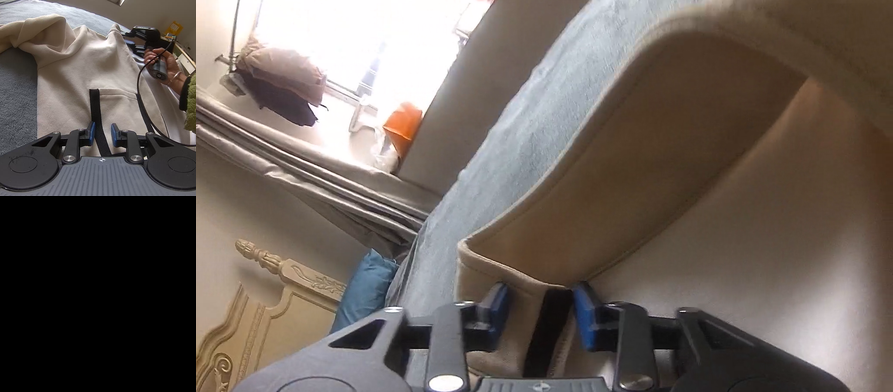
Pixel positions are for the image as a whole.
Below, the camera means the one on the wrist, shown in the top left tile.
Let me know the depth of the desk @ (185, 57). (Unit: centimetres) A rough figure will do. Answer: 94 centimetres
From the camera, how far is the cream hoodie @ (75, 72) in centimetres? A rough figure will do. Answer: 19 centimetres
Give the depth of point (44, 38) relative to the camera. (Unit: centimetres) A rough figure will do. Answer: 17 centimetres
